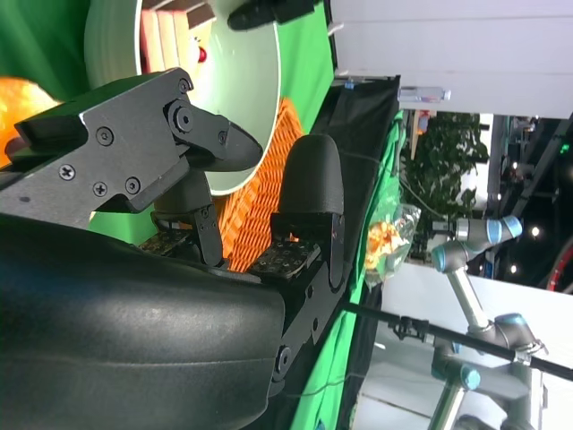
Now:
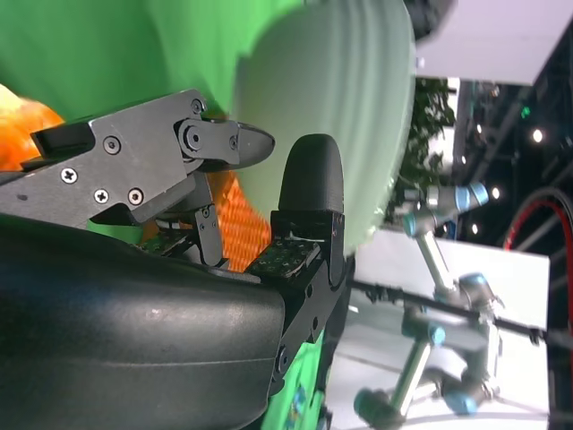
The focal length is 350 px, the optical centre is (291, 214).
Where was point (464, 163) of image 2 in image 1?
[499, 200]
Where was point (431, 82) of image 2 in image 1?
[462, 119]
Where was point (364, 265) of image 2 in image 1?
[392, 300]
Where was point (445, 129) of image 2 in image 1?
[478, 165]
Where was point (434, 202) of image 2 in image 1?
[464, 234]
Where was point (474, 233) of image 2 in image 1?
[513, 272]
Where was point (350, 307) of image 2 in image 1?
[376, 344]
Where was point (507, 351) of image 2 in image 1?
[552, 401]
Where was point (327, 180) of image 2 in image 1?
moved
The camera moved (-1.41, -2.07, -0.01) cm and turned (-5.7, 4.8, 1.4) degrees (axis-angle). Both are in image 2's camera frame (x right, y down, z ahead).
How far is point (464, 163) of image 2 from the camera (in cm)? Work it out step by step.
Same point in image 1: (499, 200)
Lens distortion: small
Corrected for the turn = (499, 200) rotated by (5.7, -4.8, -1.4) degrees = (462, 162)
Parallax in x = 462 - 464 = -2 px, too small to triangulate
Depth by eye ~ 569.4 cm
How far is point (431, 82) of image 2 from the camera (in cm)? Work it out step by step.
Same point in image 1: (462, 119)
Lens distortion: small
Corrected for the turn = (462, 119) rotated by (5.7, -4.8, -1.4) degrees = (429, 81)
Parallax in x = 429 - 431 = -2 px, too small to triangulate
Depth by eye ~ 416.8 cm
